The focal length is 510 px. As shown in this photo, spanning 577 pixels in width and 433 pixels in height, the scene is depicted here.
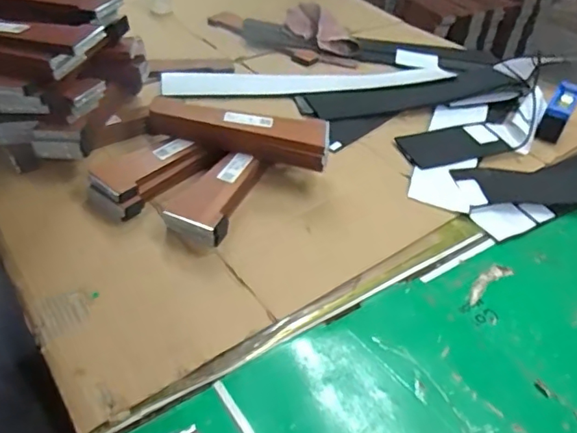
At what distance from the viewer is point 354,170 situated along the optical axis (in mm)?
887

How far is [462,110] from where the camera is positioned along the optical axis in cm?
105.5

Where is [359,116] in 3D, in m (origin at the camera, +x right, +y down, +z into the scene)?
(0.139, -0.199, 1.011)

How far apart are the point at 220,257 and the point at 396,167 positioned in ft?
1.235

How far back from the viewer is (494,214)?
843mm

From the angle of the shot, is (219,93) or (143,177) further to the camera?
(219,93)

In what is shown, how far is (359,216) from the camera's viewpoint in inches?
32.14

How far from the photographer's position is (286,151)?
0.802 m

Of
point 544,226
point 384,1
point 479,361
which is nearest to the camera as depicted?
point 479,361

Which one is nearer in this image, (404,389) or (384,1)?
(404,389)

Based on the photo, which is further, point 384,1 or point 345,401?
point 384,1

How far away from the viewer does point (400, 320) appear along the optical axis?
0.684 meters

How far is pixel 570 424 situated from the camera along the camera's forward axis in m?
0.598

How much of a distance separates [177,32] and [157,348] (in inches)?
35.01

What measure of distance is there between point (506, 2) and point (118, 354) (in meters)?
2.258

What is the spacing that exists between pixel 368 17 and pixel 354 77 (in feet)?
1.419

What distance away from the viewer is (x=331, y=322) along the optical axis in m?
0.669

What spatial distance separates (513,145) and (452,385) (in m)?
0.521

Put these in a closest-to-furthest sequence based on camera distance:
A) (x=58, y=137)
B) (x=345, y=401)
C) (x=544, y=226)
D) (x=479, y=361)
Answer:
(x=345, y=401), (x=479, y=361), (x=58, y=137), (x=544, y=226)

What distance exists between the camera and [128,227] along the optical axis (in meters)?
0.738

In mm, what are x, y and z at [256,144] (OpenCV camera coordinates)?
(-53, -115, 806)

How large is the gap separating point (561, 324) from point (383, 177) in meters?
0.331

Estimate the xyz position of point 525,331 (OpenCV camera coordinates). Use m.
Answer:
(0.299, 0.145, 0.691)
